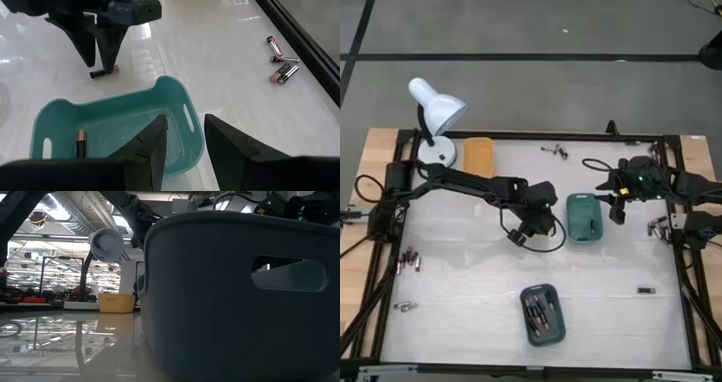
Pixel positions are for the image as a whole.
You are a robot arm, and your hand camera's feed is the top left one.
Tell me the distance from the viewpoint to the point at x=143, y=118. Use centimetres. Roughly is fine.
around 24 centimetres

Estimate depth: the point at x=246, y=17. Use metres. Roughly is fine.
around 0.35 metres

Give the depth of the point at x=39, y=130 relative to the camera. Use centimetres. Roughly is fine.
around 17 centimetres

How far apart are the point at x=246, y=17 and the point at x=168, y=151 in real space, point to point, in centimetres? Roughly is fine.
around 31 centimetres

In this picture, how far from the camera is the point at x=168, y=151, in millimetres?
around 215 millimetres

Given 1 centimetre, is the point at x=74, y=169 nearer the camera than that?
no

